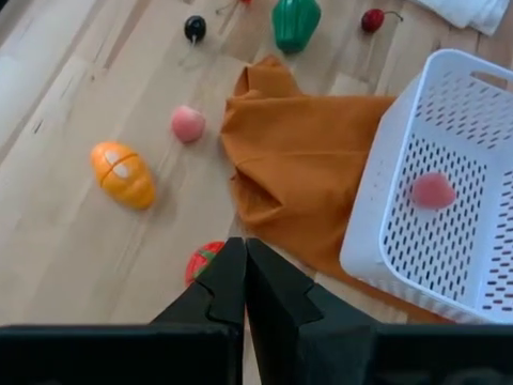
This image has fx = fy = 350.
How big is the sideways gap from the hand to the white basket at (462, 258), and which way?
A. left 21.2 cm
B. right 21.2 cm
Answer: B.
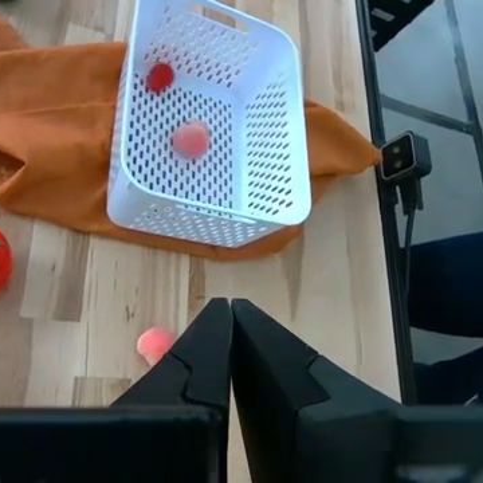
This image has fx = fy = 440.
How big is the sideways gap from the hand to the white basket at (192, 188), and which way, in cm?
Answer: Left 1.6 cm.
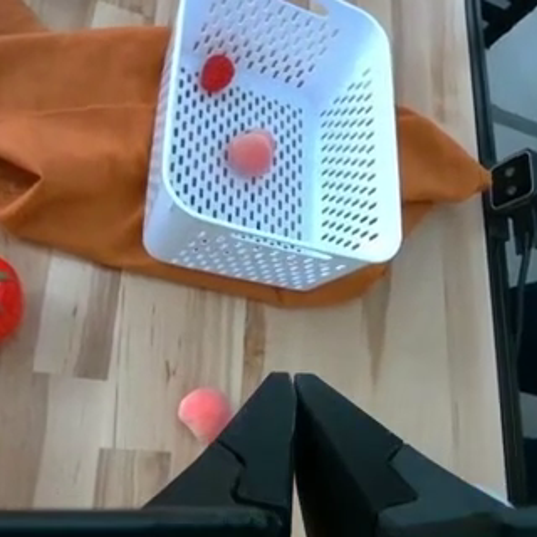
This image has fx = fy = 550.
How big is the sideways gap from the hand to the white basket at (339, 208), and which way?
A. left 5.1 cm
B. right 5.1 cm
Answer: B.
